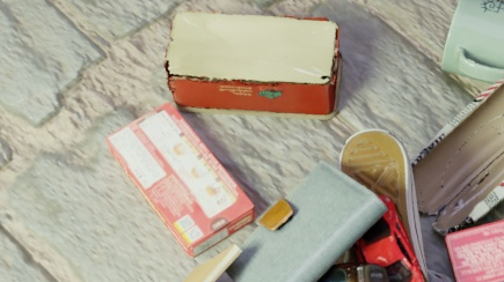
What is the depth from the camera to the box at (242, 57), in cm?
105.3
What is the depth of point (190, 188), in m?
1.008
